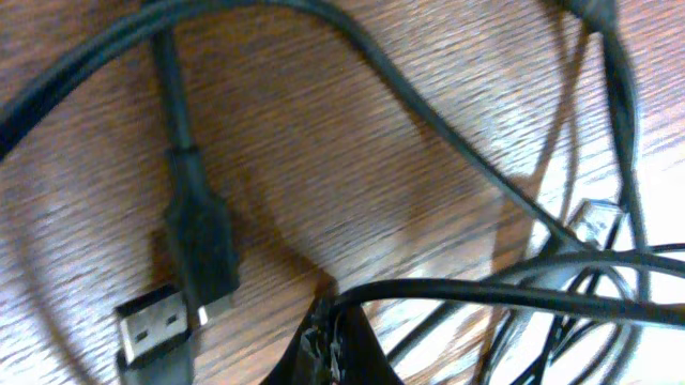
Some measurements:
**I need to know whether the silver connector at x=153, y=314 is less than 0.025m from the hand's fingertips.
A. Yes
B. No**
B

